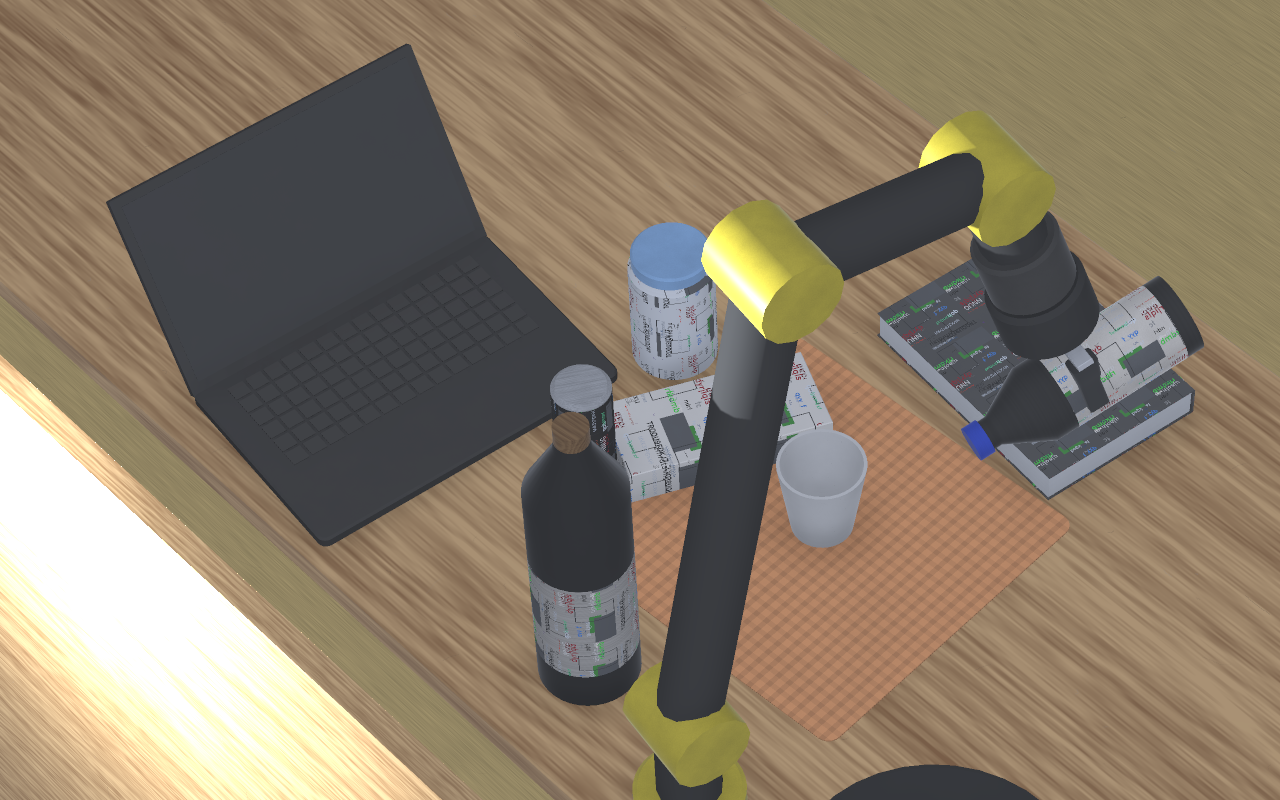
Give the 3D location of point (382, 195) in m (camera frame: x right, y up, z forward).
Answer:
(-0.233, 0.185, 3.652)

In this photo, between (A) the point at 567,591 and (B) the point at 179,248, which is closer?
(A) the point at 567,591

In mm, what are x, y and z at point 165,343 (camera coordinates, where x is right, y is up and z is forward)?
(-430, 51, 3655)

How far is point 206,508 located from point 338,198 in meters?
0.871

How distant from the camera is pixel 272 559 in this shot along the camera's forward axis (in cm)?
437.3

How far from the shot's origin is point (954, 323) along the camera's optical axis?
141.50 inches

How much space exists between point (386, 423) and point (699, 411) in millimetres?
279

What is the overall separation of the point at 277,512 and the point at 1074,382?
2.480 ft

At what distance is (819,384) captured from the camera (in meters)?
3.592

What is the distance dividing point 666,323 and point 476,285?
0.220 m

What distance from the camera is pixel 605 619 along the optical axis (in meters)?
3.290

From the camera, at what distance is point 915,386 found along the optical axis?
3587 millimetres

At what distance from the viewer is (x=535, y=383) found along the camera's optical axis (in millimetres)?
3591

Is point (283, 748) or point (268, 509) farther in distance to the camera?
point (268, 509)

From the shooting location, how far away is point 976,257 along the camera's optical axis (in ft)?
10.100

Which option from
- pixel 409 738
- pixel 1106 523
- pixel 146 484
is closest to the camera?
pixel 409 738

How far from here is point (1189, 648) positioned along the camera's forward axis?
3.388 metres
